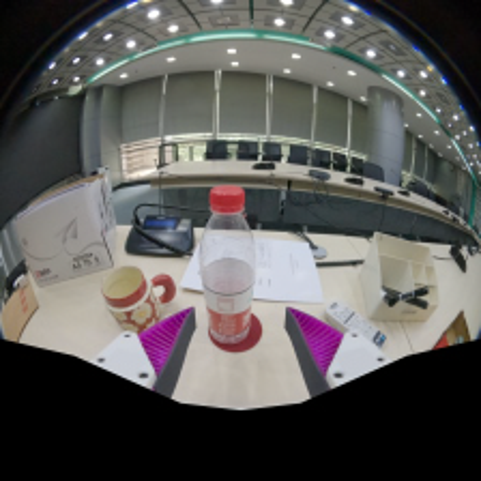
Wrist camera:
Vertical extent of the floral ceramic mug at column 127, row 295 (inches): 3.7
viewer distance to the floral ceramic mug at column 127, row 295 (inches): 8.6
